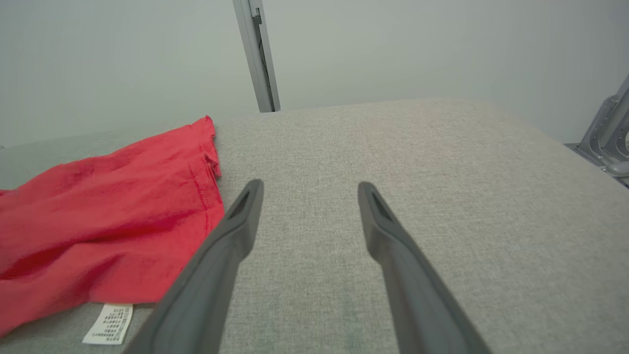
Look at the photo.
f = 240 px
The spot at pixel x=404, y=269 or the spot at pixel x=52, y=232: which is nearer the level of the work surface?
Of the spot at pixel x=404, y=269 and the spot at pixel x=52, y=232, the spot at pixel x=52, y=232 is lower.
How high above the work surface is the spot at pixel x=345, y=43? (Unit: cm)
The spot at pixel x=345, y=43 is 3.8 centimeters above the work surface.
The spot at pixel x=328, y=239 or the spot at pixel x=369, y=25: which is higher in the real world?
Of the spot at pixel x=328, y=239 and the spot at pixel x=369, y=25, the spot at pixel x=369, y=25 is higher.
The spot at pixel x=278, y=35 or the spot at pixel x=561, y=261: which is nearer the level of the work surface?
Of the spot at pixel x=278, y=35 and the spot at pixel x=561, y=261, the spot at pixel x=561, y=261 is lower.
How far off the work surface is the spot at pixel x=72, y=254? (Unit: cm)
Relative to the work surface, the height of the spot at pixel x=72, y=254 is 1.8 centimeters.
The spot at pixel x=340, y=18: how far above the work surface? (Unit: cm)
Relative to the work surface, the height of the spot at pixel x=340, y=18 is 9.1 centimeters.
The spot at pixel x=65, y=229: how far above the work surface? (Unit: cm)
The spot at pixel x=65, y=229 is 2.5 centimeters above the work surface.
